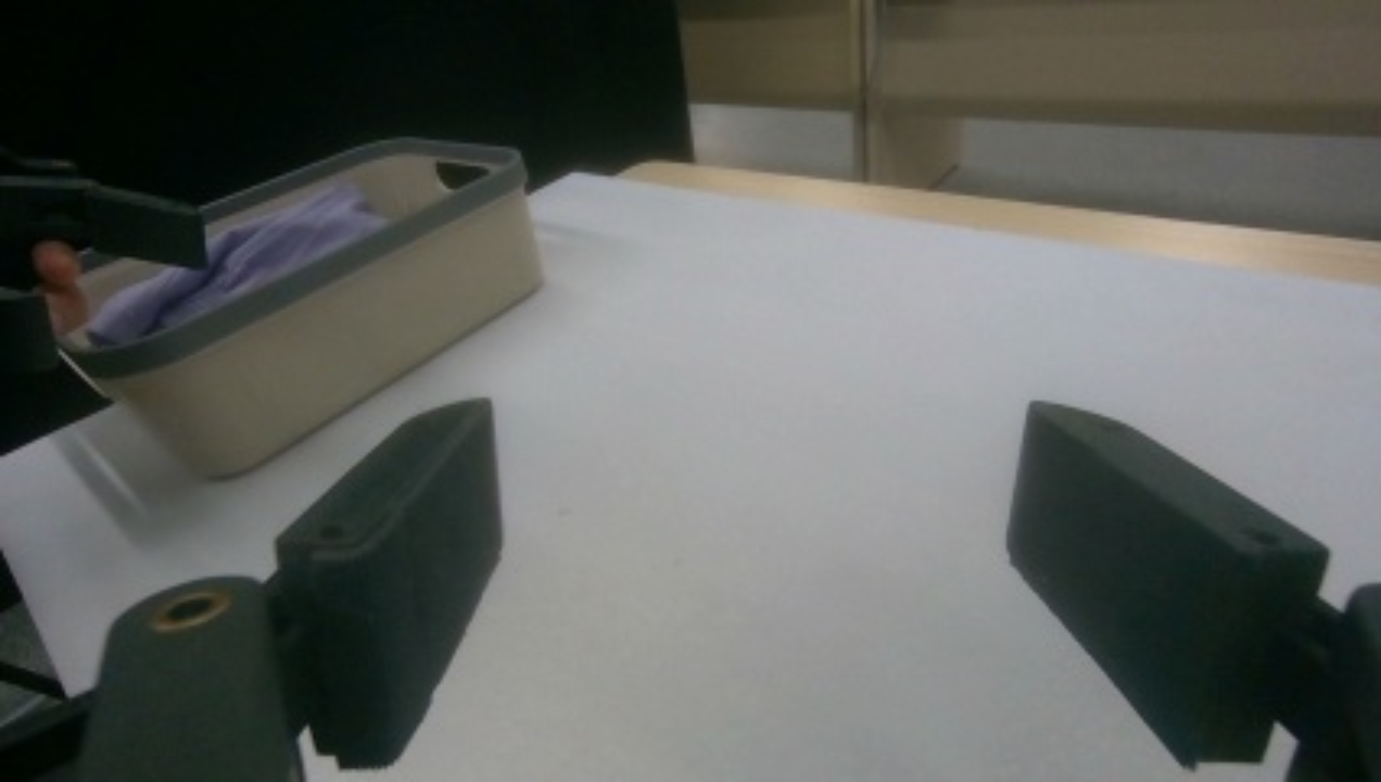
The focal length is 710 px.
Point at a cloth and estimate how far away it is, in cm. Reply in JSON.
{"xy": [271, 246], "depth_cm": 48.8}
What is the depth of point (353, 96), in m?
1.079
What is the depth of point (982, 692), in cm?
21.8
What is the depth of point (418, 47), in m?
1.115
